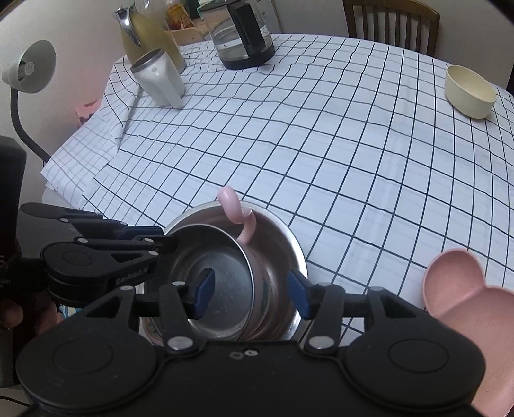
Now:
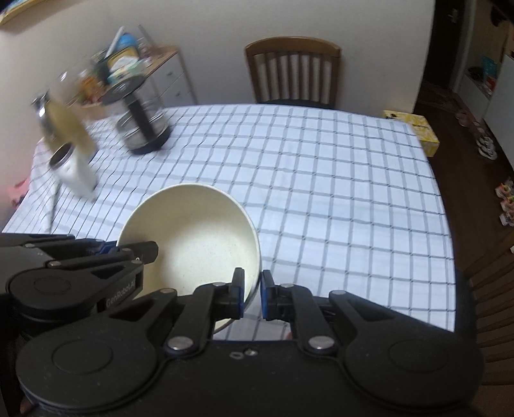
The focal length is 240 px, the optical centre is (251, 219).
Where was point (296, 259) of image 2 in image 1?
[423, 187]
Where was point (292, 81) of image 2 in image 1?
[389, 39]
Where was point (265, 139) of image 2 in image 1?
[380, 69]
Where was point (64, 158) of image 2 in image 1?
[150, 60]
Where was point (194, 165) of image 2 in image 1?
[304, 80]
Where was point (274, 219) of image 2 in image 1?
[400, 142]
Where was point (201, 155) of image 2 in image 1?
[312, 72]
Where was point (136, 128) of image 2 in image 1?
[237, 40]
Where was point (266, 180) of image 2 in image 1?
[385, 104]
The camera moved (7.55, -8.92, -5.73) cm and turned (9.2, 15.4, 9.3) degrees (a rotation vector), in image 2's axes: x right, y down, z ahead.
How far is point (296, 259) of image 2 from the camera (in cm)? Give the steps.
Same point in image 1: (423, 187)
Lens distortion: too large to triangulate
Depth ~ 36.7 cm
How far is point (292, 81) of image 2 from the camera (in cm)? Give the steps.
Same point in image 1: (389, 39)
Lens distortion: too large to triangulate
Depth ~ 107.4 cm
